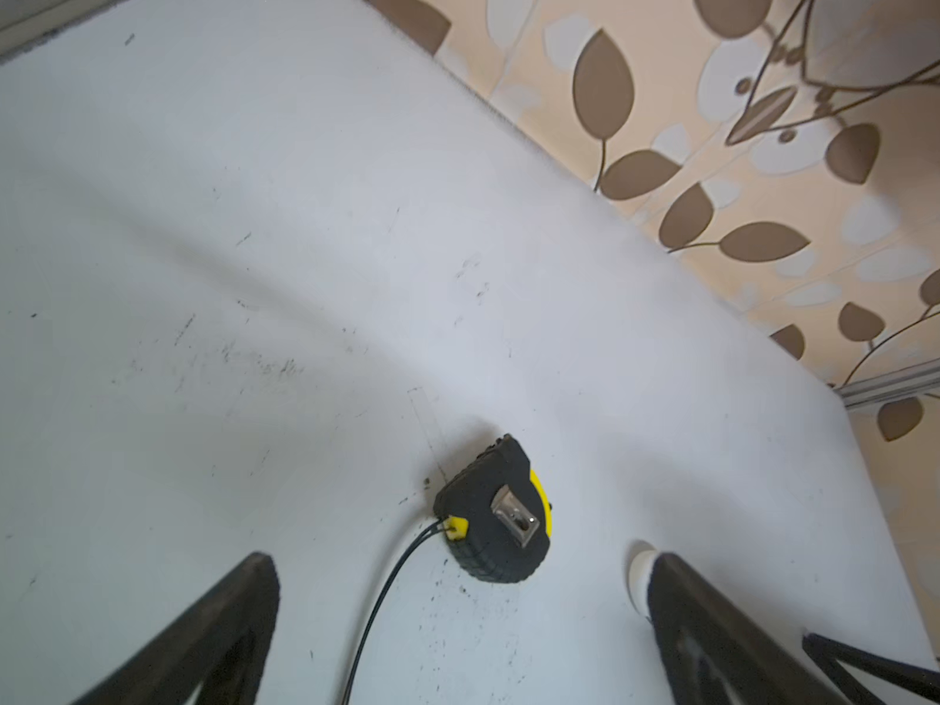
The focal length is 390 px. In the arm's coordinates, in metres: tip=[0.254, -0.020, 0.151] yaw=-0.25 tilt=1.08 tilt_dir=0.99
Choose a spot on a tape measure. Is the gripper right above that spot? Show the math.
Tape measure: pixel (493, 519)
Where the gripper would land: (311, 589)
Error right in the picture ≈ 0.089 m
Error up in the picture ≈ 0.034 m
Picture right, in the arm's axes = (cos(yaw), sin(yaw)) = (cos(-0.25), sin(-0.25)) = (0.969, -0.247)
Picture up, in the arm's axes = (-sin(yaw), cos(yaw)) = (0.247, 0.969)
Move = error right × picture right + error up × picture up = 0.089 × (0.969, -0.247) + 0.034 × (0.247, 0.969) = (0.095, 0.011) m
New position = tip + move = (0.254, -0.020) + (0.095, 0.011) = (0.349, -0.009) m
Length of the move = √(0.095² + 0.011²) = 0.096 m
Lined up (within 0.02 m)? 0.096 ≥ 0.02, so no
